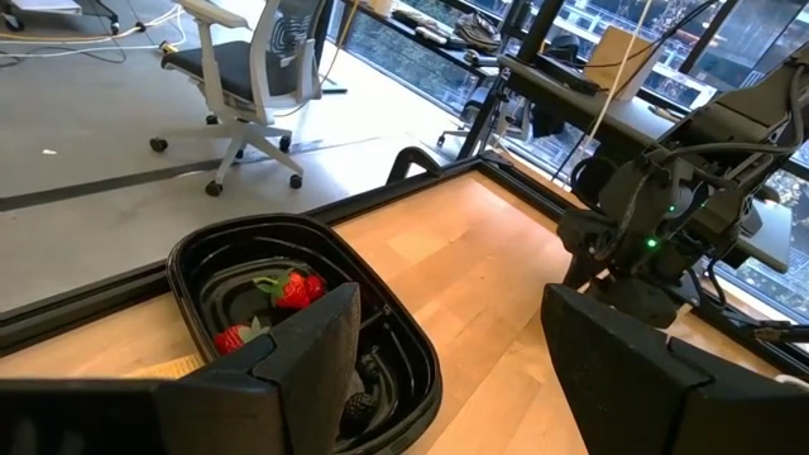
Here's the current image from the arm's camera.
> A person stands in front of the camera, facing it. Which of their hands, right or left, is farther from the strawberry at column 223, row 339? Return JSON.
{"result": "left"}
> If the camera rolled a half turn around its lens axis, which side of the image would the black tupperware at column 220, row 257 be on, right or left? Return JSON.
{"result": "right"}
> Is the gripper's horizontal pixel coordinate smaller or larger than the black tupperware at column 220, row 257's, when x is measured from the left edge of the camera image? Return JSON.
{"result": "larger"}
